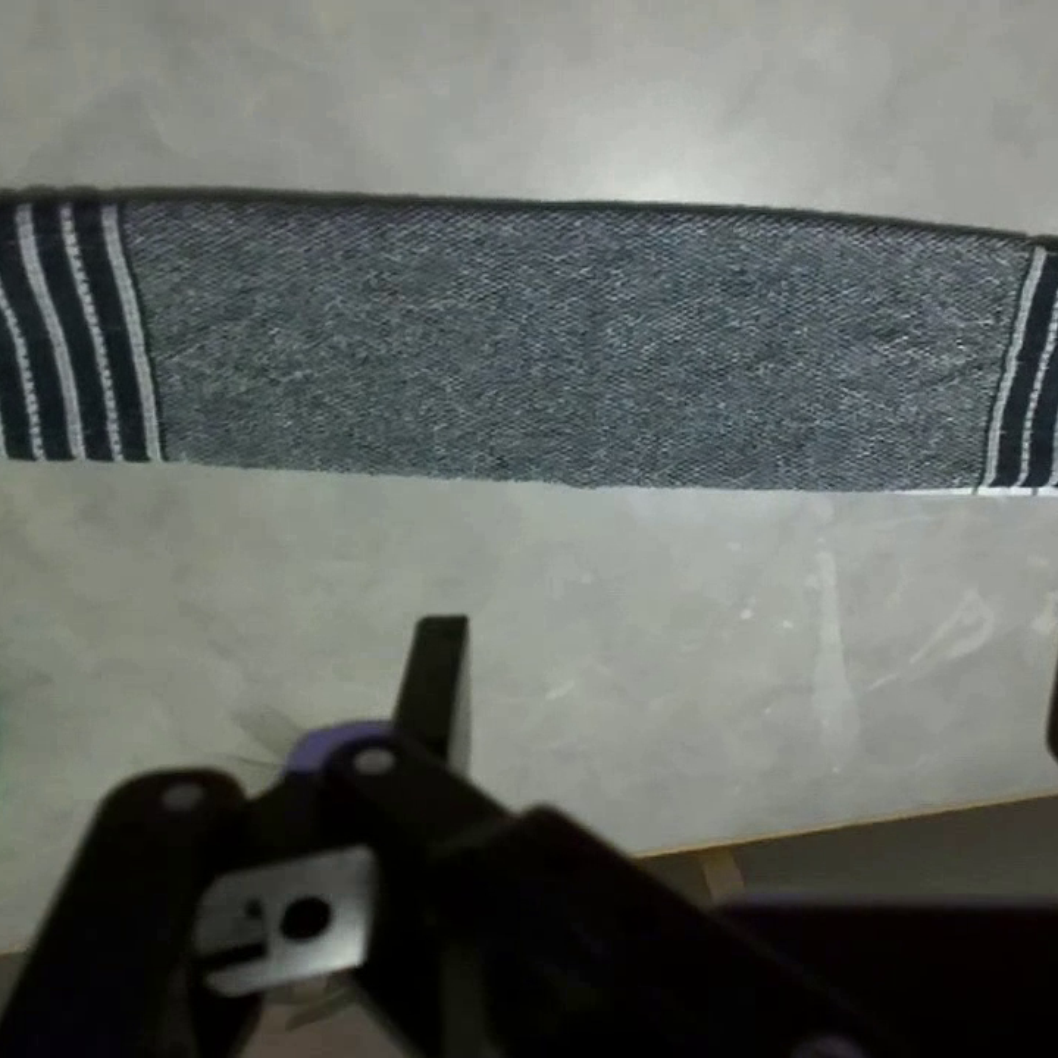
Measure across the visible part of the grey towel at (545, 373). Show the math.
Real span: about 15.1 cm
Opposite edges: (542, 481), (550, 205)
Span in the image = sqrt((550 - 542)^2 + (481 - 205)^2) = 276 px
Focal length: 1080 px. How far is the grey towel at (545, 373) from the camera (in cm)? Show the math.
Distance from the camera = focal length * real span / span in the image = 1080 * 15.1 / 276 = 59.1 cm
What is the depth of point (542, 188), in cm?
54.6
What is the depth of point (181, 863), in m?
0.097
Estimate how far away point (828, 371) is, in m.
0.595
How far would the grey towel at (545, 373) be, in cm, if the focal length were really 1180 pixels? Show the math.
Distance from the camera = focal length * real span / span in the image = 1180 * 15.1 / 276 = 64.6 cm
